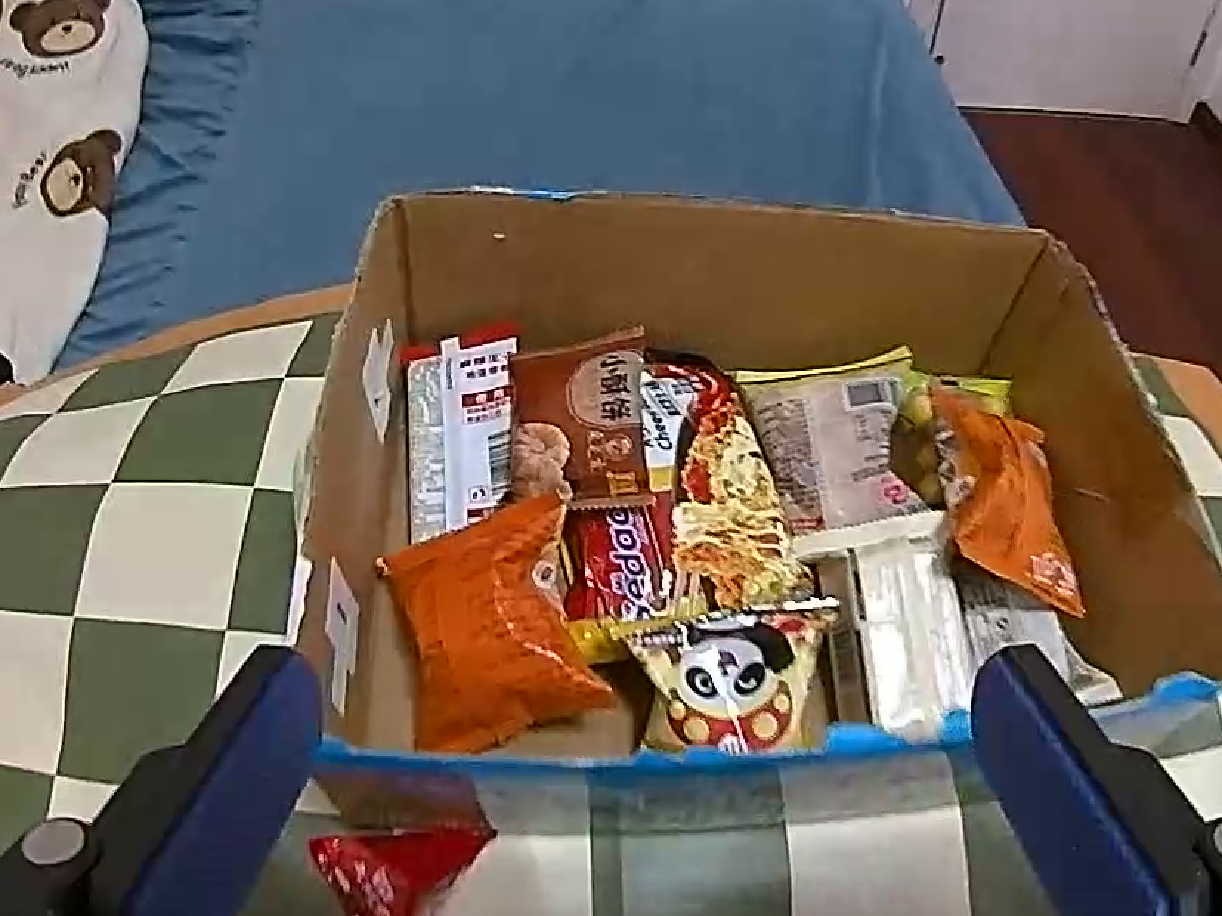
In a photo editor, should I drag the red snack packet at [384, 881] left or right to bring it horizontally closer to the brown packet at [574, 393]? Answer: right
Splitting the image with a vertical line between the brown packet at [574, 393] and the red snack packet at [384, 881], is the brown packet at [574, 393] in the right or left part? Answer: right
If someone viewed this photo upside down, would the red snack packet at [384, 881] look higher than the brown packet at [574, 393] to them? Answer: yes
